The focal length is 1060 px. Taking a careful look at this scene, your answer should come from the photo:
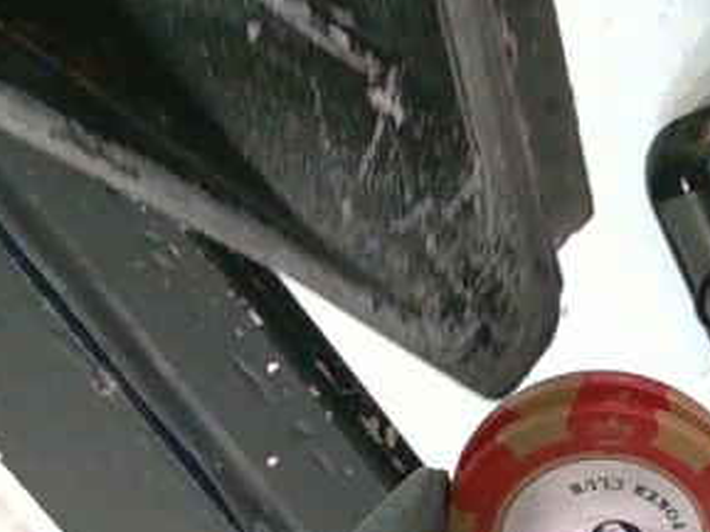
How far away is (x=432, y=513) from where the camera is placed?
12.8cm

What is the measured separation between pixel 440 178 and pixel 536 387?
1.37 inches

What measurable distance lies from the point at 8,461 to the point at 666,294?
0.269 meters

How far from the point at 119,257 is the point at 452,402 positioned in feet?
0.455

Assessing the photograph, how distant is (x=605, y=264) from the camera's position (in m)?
0.406

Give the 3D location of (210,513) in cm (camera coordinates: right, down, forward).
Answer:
(-5.6, 10.0, 44.4)

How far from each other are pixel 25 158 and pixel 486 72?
1.193ft

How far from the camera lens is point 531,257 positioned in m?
0.108

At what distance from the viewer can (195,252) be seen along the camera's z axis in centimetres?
43.3

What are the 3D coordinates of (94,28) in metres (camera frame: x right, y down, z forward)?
(-0.023, -0.022, 0.108)

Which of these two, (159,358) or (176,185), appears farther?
(159,358)

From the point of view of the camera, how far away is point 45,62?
109 millimetres

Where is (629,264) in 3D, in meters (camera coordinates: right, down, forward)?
(0.106, -0.001, 0.403)

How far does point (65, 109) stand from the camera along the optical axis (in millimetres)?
107

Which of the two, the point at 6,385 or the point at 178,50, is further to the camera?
the point at 6,385

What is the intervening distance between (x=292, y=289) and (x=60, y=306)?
0.088m

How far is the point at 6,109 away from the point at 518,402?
0.205 ft

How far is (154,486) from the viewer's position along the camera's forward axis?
44.7 cm

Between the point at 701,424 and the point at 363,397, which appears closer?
the point at 701,424

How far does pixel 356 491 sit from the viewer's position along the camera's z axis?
43.6 centimetres

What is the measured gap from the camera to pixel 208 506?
0.444 meters
